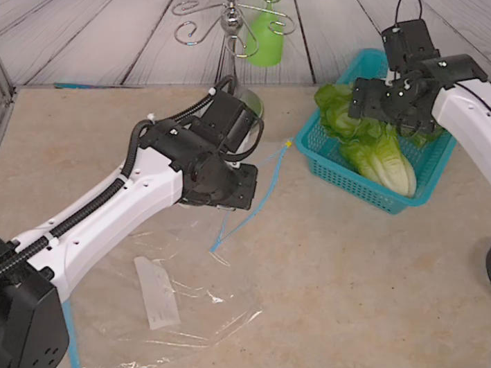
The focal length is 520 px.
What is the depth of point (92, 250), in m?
0.495
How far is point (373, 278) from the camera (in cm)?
93.3
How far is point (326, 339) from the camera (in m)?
0.863
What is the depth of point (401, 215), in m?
1.012
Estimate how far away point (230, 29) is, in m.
0.986
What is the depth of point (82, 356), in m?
0.843
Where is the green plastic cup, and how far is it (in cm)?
(264, 37), 108.3 cm
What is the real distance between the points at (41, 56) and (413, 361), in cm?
97.7
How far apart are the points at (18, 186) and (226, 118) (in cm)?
60.9
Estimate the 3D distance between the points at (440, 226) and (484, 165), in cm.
45.1
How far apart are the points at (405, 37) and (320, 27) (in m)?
0.442
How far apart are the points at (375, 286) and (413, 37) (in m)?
0.448
